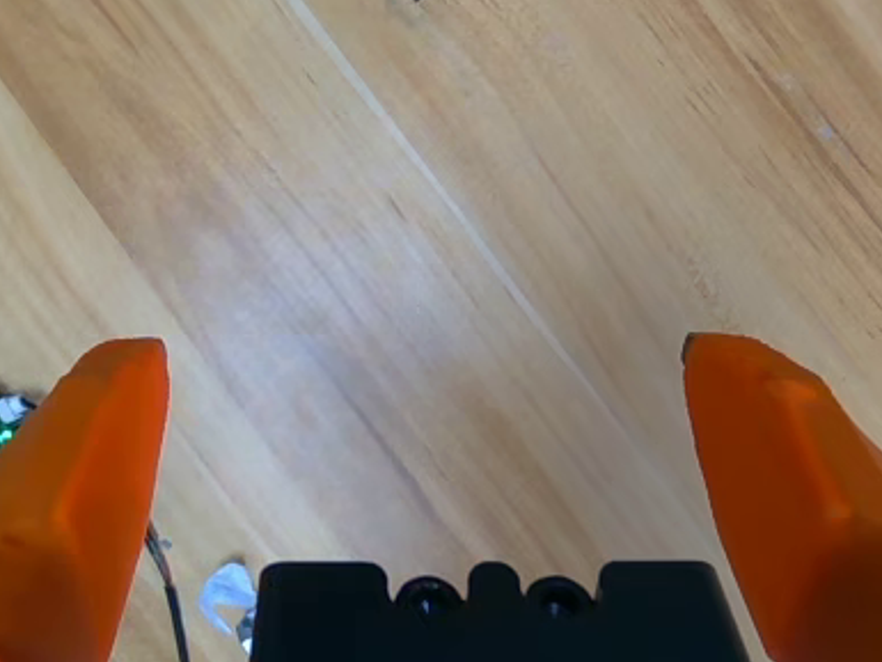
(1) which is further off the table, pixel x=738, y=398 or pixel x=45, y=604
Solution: pixel x=45, y=604
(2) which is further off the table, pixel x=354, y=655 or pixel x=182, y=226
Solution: pixel x=354, y=655
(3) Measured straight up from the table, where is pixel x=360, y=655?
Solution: 20.4 centimeters
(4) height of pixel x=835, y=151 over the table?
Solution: 0.0 centimeters
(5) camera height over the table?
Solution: 27.5 centimeters
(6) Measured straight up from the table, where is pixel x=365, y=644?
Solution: 20.2 centimeters
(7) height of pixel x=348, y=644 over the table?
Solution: 20.3 centimeters
